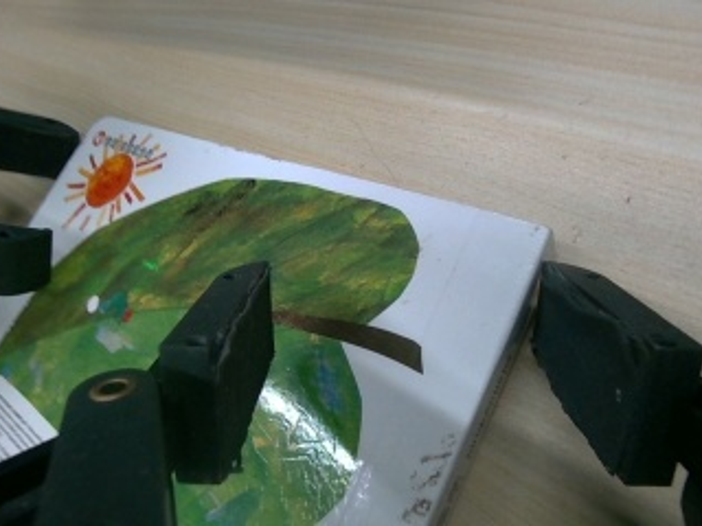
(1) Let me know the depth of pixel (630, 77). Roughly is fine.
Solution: 12 cm
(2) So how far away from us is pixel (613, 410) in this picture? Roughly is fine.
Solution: 7 cm
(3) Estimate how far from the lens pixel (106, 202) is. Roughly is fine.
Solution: 17 cm
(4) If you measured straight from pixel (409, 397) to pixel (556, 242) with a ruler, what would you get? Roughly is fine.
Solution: 5 cm
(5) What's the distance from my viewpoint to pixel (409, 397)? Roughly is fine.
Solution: 10 cm
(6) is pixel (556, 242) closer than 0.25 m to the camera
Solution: Yes
